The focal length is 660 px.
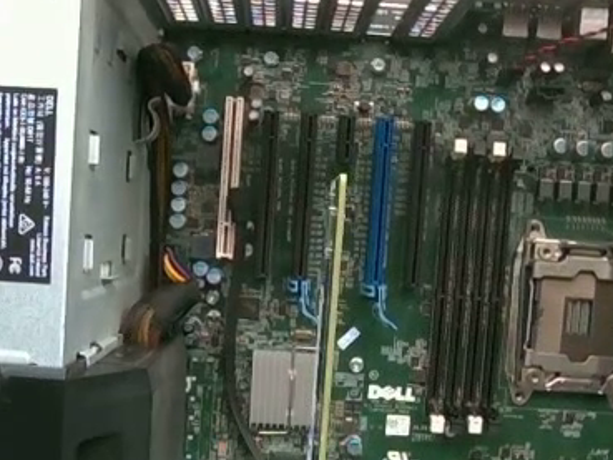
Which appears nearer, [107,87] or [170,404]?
[107,87]

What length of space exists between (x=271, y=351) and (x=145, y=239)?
0.092 m

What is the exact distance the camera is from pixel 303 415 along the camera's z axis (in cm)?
35.5

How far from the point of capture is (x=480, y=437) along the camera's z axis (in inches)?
14.44

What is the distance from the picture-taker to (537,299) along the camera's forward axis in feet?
1.198

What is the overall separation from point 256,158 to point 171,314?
0.354ft

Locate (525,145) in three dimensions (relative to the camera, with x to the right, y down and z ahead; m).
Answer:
(0.121, -0.046, 0.369)

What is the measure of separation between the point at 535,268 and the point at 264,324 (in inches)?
5.99

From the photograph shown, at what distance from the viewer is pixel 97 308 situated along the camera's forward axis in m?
0.256

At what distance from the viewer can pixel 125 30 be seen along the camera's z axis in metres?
0.279

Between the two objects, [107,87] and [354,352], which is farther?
[354,352]

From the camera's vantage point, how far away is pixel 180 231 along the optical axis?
0.359 metres

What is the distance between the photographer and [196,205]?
1.183 ft

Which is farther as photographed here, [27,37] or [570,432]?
[570,432]

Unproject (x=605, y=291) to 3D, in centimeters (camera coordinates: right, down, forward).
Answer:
(16.6, 3.5, 36.7)

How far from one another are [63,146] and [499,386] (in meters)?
0.268

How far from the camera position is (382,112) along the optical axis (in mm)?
366

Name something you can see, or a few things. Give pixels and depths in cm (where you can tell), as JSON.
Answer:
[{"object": "processor socket", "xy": [577, 314], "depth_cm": 36.7}, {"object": "ram", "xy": [333, 347]}]
